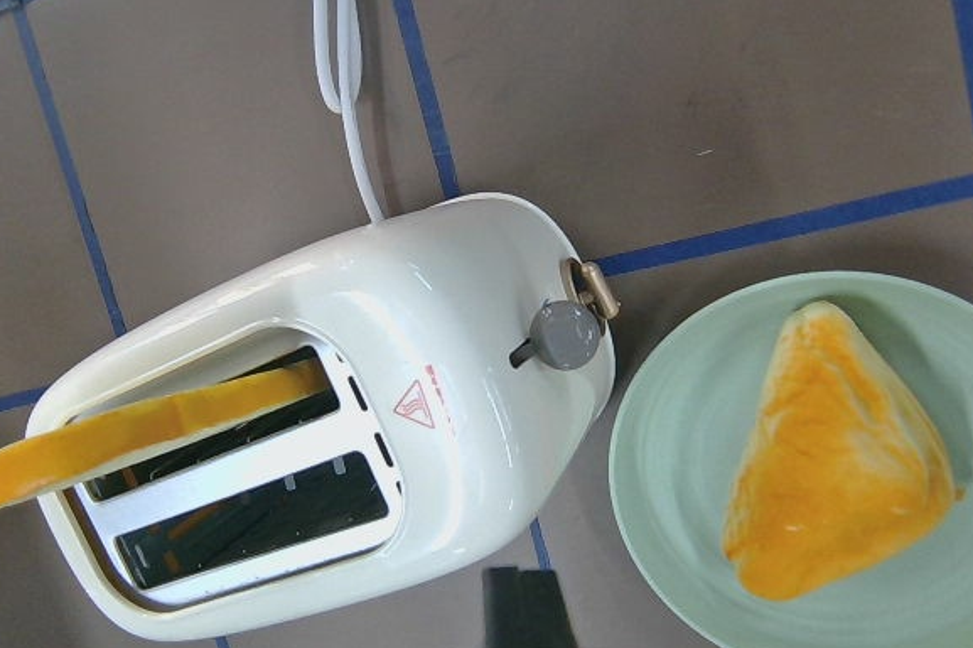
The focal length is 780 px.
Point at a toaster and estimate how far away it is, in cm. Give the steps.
Position in the image: (378, 485)
Edge pixels: (270, 262), (401, 588)
Size in the image = sqrt((401 - 270)^2 + (588 - 262)^2) = 351 px
True size: about 12.6 cm
Distance = focal length * true size / size in the image = 780 * 12.6 / 351 = 28.0 cm
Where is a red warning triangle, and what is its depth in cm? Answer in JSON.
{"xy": [412, 405], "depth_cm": 26.0}
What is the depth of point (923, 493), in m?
0.320
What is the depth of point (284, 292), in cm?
26.7
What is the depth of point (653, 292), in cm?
38.7
